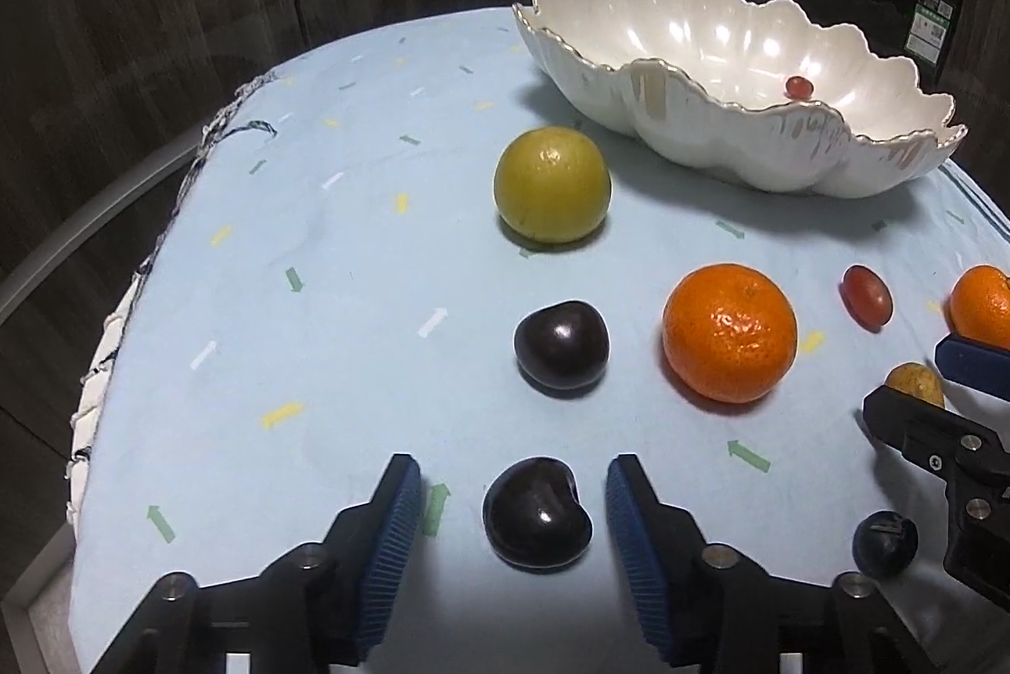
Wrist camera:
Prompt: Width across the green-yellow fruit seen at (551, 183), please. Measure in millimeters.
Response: The width across the green-yellow fruit seen at (551, 183) works out to 46 millimeters.

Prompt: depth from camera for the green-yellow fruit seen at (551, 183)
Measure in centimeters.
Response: Measured from the camera, the green-yellow fruit seen at (551, 183) is 17.3 centimeters away.

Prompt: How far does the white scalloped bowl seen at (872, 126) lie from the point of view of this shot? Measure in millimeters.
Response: The distance between the lens and the white scalloped bowl seen at (872, 126) is 241 millimeters.

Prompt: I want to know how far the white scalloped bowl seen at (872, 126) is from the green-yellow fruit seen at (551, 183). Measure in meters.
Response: The vector from the white scalloped bowl seen at (872, 126) to the green-yellow fruit seen at (551, 183) has a length of 0.264 meters.

